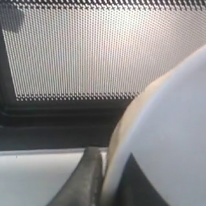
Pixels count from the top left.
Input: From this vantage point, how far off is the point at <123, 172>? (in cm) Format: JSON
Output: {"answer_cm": 9.8}
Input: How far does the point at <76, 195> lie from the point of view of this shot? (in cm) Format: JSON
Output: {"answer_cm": 8.5}
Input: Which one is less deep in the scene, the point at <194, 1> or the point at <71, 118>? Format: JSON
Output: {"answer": "point at <194, 1>"}
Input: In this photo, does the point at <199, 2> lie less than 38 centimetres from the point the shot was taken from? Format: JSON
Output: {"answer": true}
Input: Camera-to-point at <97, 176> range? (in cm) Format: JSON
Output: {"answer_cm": 9.5}
